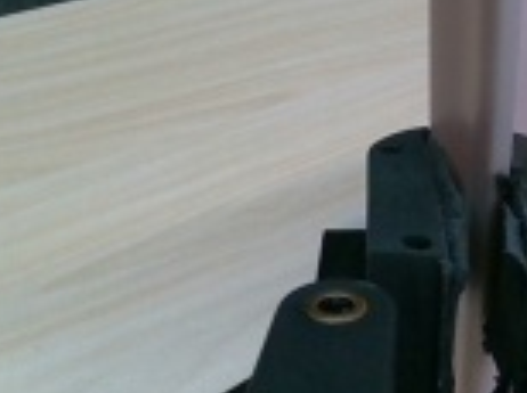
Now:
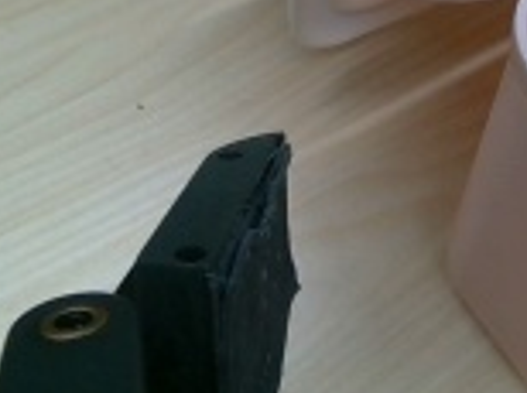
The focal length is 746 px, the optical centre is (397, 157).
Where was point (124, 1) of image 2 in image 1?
[153, 324]
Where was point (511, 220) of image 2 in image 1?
out of view
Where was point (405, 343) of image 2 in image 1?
out of view
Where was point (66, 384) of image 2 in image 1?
on the gripper
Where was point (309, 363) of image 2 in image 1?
out of view
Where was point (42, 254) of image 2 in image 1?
out of view
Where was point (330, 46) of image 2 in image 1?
out of view
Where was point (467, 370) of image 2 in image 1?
out of view
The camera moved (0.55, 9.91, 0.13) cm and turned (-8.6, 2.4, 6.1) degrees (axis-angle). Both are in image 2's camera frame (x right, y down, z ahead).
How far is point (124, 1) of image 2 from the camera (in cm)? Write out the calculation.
In image 1: (153, 324)
Lens distortion: small
Corrected for the turn = (153, 324) rotated by (8.6, -2.4, -6.1) degrees = (138, 237)
Parallax in y = 237 - 1 = 236 px
Pixels from centre = 237 - 157 = 80 px
Depth = (focal length × move down - pixels from centre × move ahead) / parallax = (746 × 9.91 - 80 × 0.13) / 236 = (7392.86 - 10.4) / 236 = 7382.46 / 236 = 31.3 cm
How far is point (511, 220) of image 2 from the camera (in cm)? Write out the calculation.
In image 1: out of view, so can't triangulate
Depth by eye ≈ 19.5 cm
